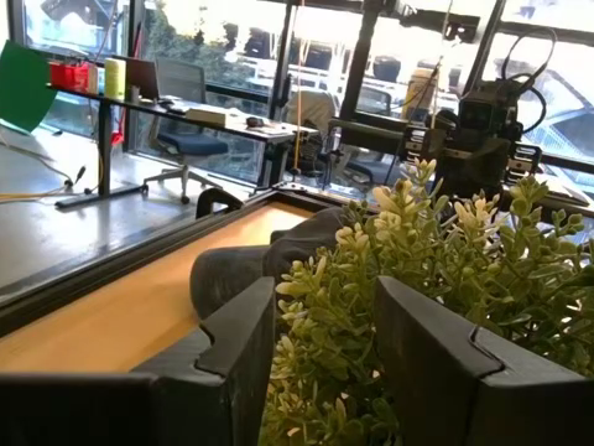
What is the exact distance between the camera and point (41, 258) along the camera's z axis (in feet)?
7.504

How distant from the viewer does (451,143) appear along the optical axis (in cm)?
57.8

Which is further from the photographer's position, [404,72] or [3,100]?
[3,100]

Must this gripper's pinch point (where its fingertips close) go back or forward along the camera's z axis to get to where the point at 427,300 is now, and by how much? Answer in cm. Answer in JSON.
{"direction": "back", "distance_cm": 2.1}

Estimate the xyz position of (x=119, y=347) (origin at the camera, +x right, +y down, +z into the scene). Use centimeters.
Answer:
(-15.4, 10.8, 34.1)

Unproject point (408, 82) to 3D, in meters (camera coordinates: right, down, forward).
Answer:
(0.406, -0.510, 1.465)

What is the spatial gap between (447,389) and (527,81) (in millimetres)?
650

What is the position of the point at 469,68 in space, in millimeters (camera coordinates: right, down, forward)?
(590, -526, 1378)

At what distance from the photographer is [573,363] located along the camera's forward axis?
11.7 centimetres

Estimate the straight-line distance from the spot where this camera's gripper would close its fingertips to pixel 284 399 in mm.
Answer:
60

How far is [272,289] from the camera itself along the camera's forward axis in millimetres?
95

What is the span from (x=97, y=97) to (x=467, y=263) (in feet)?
9.392

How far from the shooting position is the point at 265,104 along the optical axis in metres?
3.674

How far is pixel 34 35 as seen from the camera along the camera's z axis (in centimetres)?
424.6

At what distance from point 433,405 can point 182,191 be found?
12.332 ft

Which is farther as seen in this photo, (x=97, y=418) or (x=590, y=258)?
(x=590, y=258)

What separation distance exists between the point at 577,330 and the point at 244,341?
106 mm

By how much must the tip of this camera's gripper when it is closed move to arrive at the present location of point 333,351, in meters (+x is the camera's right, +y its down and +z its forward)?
(0.004, 0.025, 0.032)

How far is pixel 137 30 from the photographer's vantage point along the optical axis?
3828mm

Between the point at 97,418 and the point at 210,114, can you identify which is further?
the point at 210,114

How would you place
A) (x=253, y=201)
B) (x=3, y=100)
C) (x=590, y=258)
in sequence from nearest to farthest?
(x=590, y=258) < (x=253, y=201) < (x=3, y=100)

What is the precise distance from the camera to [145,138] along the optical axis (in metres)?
3.898

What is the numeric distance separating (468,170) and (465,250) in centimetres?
43.4

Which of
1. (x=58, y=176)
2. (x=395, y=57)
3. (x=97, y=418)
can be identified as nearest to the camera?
(x=97, y=418)

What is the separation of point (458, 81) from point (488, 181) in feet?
3.352

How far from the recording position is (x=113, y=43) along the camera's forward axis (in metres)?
4.003

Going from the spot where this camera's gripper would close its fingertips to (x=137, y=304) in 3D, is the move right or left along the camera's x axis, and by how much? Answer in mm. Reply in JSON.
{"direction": "left", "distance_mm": 171}
